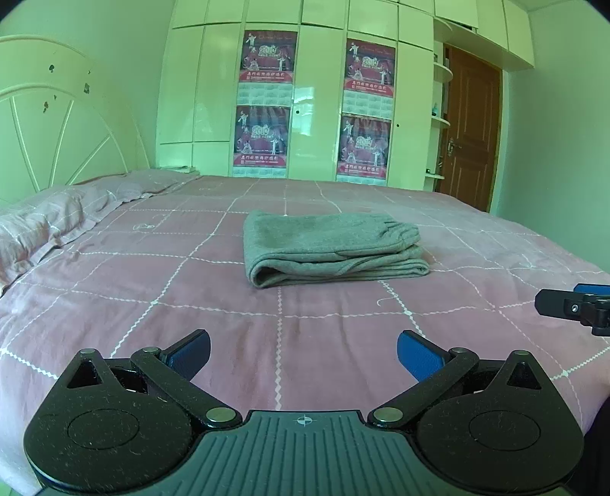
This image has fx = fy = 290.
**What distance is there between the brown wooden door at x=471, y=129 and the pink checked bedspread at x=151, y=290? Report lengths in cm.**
307.4 cm

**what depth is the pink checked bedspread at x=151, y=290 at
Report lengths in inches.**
12.6 in

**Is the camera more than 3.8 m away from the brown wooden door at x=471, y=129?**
no

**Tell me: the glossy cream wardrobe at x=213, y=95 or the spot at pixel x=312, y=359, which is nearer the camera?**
the spot at pixel x=312, y=359

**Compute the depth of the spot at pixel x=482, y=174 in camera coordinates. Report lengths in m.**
2.511 m

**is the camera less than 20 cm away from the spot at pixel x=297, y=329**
no

